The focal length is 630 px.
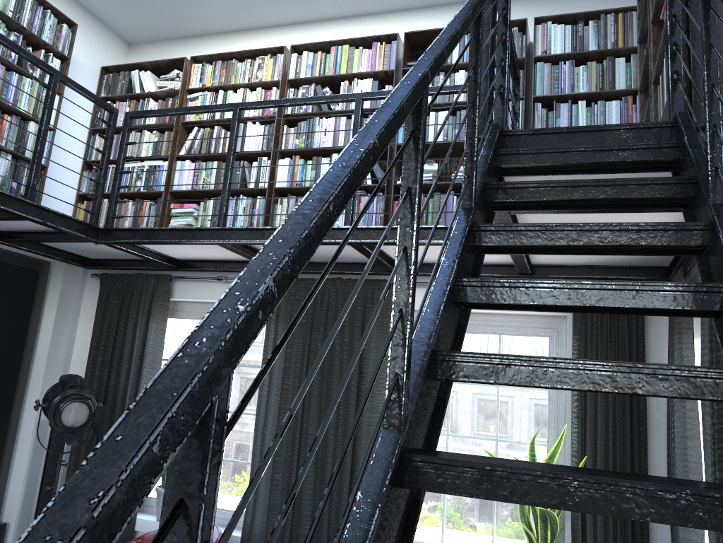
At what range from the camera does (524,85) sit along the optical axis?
13.4 ft

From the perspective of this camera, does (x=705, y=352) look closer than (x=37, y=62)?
Yes

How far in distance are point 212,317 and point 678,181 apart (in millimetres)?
1485

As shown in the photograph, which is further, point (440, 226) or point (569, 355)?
point (569, 355)

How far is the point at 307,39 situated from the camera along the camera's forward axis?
16.7 feet

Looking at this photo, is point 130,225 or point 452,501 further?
point 130,225

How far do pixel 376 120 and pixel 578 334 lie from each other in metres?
3.24

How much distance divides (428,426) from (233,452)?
12.4ft

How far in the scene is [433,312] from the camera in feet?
4.00

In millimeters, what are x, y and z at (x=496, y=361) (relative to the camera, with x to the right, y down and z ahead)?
(246, 209, 1138)

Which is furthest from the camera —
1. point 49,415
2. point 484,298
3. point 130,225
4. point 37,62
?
point 130,225

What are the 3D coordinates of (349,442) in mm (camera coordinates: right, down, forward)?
(-15, 243, 779)

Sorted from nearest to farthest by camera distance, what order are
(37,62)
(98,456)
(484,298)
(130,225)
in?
(98,456), (484,298), (37,62), (130,225)

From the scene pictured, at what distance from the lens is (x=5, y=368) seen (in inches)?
183

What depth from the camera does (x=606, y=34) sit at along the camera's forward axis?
158 inches

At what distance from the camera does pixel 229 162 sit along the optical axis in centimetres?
391

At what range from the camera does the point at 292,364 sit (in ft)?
14.2

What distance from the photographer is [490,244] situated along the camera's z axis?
1.57 m

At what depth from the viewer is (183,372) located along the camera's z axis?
0.45 meters

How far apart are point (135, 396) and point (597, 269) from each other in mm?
3406

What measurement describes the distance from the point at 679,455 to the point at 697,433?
5.6 inches

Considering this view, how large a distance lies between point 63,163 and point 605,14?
4168mm

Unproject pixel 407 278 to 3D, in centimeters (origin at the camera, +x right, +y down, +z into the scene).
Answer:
(8, 5, 102)
